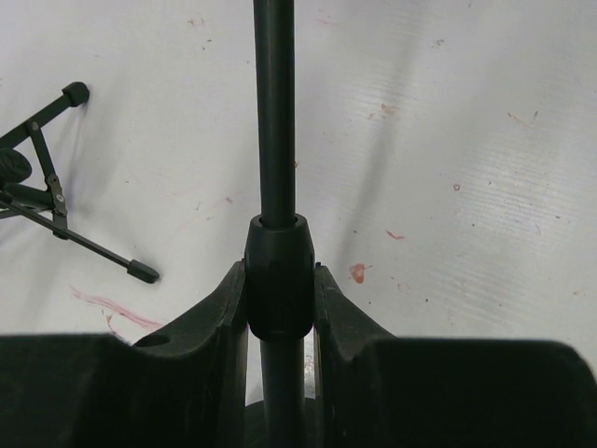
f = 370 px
Straight-line distance, the point at (216,27) to the point at (173,131)?
[A] 49mm
[B] 13mm
[C] 26mm
[D] 93mm
Answer: D
Between the point at (216,27) and the point at (556,178), which is at greater depth?
[A] the point at (556,178)
[B] the point at (216,27)
Answer: B
If you stretched a string from the point at (365,224) straight to the point at (556,178), how long would it be?
[A] 123mm
[B] 233mm
[C] 439mm
[D] 65mm
Answer: A
How far does the camera sit from the point at (173,131)?
[A] 37mm
[B] 146mm
[C] 74mm
[D] 289mm
Answer: D
In this picture, how far from the camera is the point at (517,245)?
[A] 50mm
[B] 107mm
[C] 228mm
Answer: C
The point at (517,245) to the point at (518,130), how far?
[A] 166mm
[B] 77mm
Answer: B
